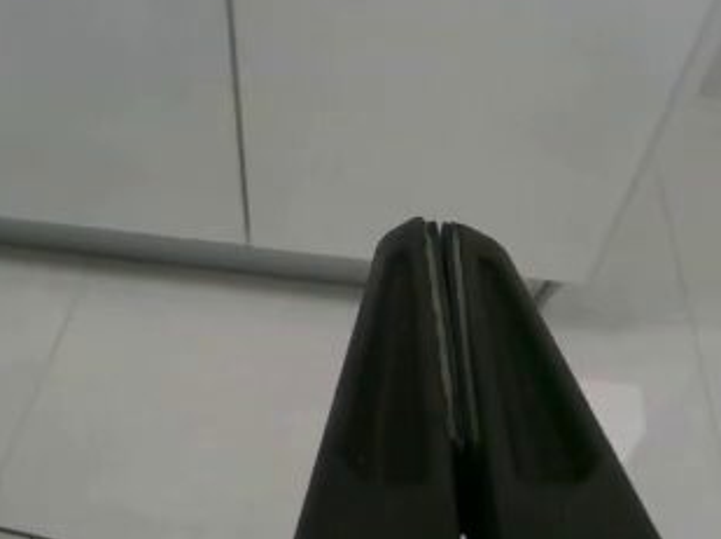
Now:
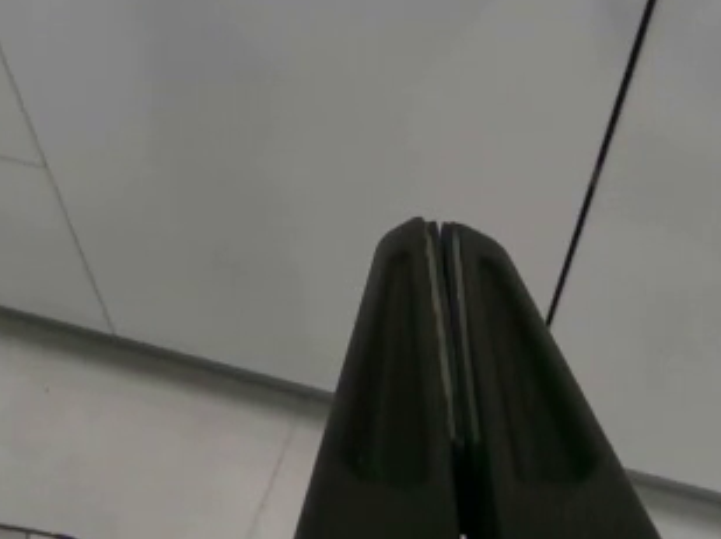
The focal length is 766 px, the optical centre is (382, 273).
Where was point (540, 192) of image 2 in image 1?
[203, 17]
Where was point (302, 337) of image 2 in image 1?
[66, 181]
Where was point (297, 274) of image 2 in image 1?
[46, 118]
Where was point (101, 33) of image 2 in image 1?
out of view
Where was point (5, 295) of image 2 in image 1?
out of view
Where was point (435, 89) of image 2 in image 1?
out of view
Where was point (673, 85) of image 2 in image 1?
out of view
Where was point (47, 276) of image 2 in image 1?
out of view
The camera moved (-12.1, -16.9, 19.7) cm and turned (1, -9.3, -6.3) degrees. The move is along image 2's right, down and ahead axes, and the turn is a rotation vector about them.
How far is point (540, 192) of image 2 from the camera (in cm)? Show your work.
Match in image 1: (203, 17)
Lens distortion: small
Corrected for the turn = (203, 17) rotated by (-1, 9.3, 6.3) degrees = (358, 26)
Parallax in x = 358 - 540 = -182 px
Pixels from centre = 358 - 382 = -24 px
Depth = (focal length · move right - pixels from centre · move ahead) / parallax = (766 · (-12.1) - (-24) · 19.7) / (-182) = (-9268.6 - (-472.8)) / (-182) = -8795.8 / (-182) = 48.3 cm
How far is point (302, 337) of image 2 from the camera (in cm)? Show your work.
Match in image 1: (66, 181)
Lens distortion: small
Corrected for the turn = (66, 181) rotated by (-1, 9.3, 6.3) degrees = (214, 173)
Parallax in y = 173 - 337 = -164 px
Pixels from centre = 173 - 273 = -100 px
Depth = (focal length · move down - pixels from centre · move ahead) / parallax = (766 · (-16.9) - (-100) · 19.7) / (-164) = (-12945.4 - (-1970)) / (-164) = -10975.4 / (-164) = 66.9 cm
